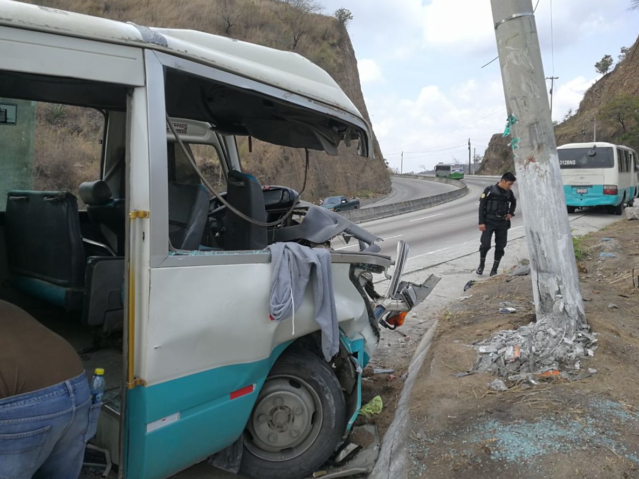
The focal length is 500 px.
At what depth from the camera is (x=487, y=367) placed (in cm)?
400

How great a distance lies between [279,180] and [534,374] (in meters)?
30.1

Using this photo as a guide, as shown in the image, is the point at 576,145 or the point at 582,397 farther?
the point at 576,145

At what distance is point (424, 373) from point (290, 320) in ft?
6.06

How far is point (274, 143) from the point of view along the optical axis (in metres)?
4.42

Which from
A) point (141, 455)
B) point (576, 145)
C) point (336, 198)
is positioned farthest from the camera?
point (336, 198)

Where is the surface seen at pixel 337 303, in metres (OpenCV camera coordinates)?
(0.11, 0.41, 3.19)

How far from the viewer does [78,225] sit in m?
3.35

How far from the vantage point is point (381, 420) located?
384 cm

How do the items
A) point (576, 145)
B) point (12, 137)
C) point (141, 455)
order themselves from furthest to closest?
point (576, 145) → point (12, 137) → point (141, 455)

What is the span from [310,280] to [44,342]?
142cm

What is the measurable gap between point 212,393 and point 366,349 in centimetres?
133

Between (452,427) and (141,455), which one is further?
(452,427)

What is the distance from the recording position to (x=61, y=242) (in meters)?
3.35

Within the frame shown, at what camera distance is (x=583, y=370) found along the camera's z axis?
12.2ft

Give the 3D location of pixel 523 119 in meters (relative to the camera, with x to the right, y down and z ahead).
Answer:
(1.72, -1.02, 4.24)

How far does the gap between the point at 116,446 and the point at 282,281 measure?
3.76ft

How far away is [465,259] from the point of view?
10.5 m

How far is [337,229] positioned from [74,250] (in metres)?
1.87

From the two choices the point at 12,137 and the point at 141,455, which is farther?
the point at 12,137

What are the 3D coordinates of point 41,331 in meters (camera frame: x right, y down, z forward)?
(-1.09, 0.36, 1.96)

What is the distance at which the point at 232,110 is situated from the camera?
3908 millimetres

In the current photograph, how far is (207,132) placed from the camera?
15.6ft
